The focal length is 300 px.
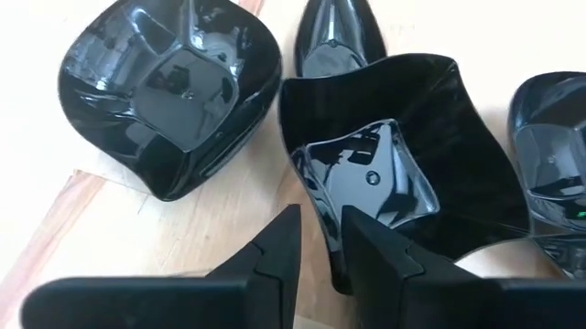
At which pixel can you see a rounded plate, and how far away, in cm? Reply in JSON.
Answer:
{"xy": [169, 91], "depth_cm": 13.6}

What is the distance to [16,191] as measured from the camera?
12.9 cm

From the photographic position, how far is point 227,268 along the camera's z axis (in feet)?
0.20

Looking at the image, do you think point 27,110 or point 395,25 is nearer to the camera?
point 27,110

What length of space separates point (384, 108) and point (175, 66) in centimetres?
9.8

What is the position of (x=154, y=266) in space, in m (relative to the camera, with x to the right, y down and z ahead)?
(-0.059, 0.043, 0.126)

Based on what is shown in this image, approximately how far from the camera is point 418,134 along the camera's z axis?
0.13 metres

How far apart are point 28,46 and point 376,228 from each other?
0.19m

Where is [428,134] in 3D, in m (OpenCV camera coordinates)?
(0.059, -0.013, 0.130)

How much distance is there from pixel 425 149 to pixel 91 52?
0.15 metres

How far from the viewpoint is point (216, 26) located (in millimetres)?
141

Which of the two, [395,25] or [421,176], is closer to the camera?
[421,176]

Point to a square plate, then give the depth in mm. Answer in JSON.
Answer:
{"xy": [402, 174], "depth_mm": 133}

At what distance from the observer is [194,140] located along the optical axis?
131 millimetres

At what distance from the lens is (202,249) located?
13.0 centimetres

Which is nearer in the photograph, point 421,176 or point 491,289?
point 491,289

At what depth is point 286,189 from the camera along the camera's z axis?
0.14 m

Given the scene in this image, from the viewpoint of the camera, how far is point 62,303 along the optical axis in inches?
1.41

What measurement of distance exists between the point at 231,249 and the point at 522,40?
22.1cm

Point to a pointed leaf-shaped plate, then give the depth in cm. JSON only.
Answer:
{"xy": [331, 37], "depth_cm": 15.7}
